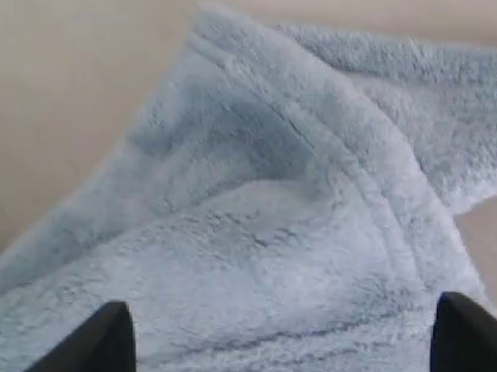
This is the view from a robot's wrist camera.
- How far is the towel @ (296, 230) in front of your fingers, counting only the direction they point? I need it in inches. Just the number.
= 2.4
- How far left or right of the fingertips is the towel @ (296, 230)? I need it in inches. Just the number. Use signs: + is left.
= -0.2
